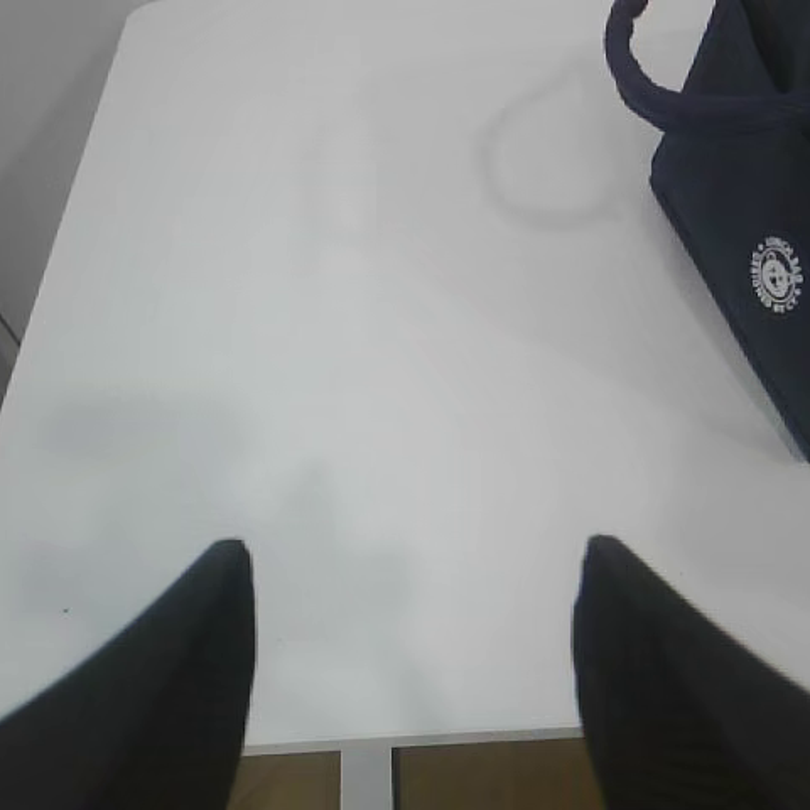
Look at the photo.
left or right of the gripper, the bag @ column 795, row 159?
right

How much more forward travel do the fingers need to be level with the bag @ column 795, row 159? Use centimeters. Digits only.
24.7

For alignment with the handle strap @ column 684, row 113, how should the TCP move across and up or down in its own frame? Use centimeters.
10.8 to the right / 5.5 up

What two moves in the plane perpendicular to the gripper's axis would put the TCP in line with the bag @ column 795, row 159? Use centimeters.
15.6 to the right / 3.7 up

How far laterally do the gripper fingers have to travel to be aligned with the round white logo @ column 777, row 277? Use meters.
0.163 to the right

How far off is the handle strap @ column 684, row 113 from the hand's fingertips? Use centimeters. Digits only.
27.1

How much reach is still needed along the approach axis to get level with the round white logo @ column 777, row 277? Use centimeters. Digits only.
26.1

